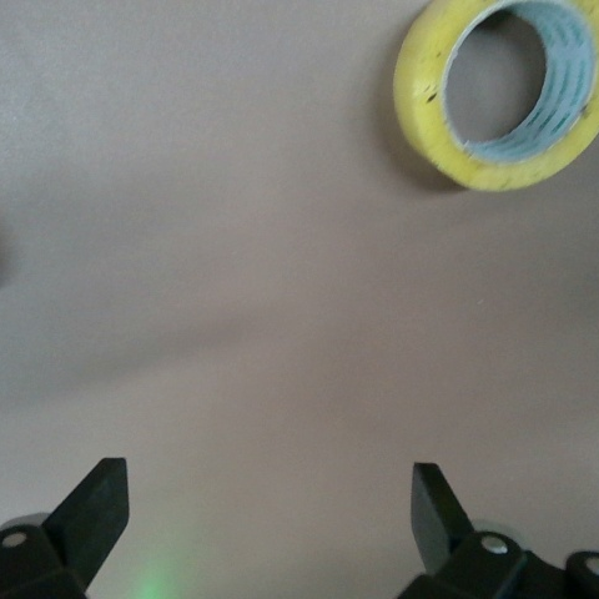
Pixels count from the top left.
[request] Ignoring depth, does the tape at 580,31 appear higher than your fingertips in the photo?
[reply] yes
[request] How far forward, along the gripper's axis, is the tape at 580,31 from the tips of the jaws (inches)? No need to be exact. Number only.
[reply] 4
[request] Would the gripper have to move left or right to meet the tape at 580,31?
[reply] right
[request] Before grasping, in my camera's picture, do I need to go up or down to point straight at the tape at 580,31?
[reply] up
